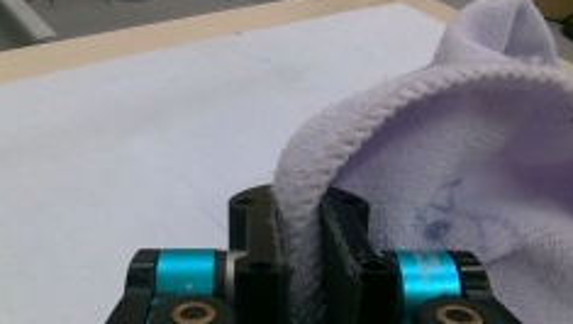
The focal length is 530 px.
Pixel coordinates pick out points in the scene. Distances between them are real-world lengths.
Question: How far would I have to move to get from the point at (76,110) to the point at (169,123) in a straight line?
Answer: Close to 5.1cm.

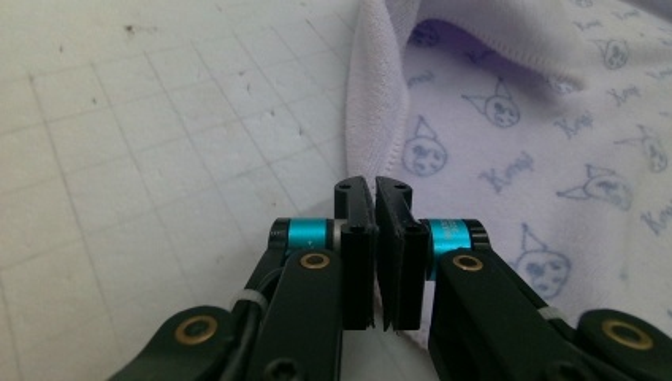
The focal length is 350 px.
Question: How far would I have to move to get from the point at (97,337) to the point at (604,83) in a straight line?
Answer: Close to 27.2cm.

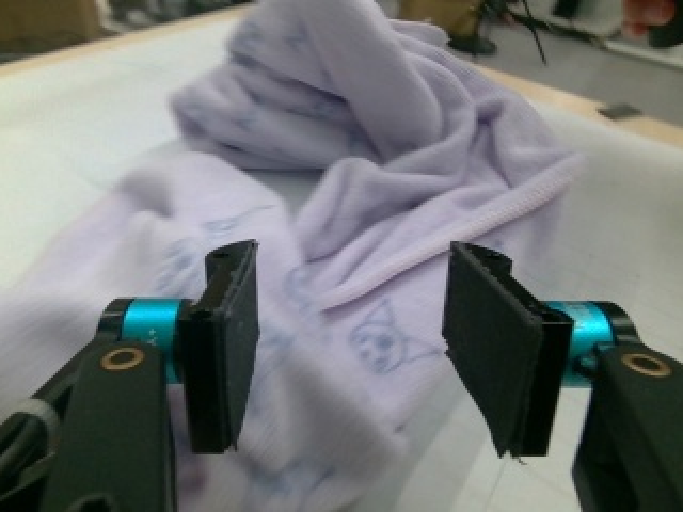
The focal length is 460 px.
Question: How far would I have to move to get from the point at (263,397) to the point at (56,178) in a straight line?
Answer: Close to 21.2cm.

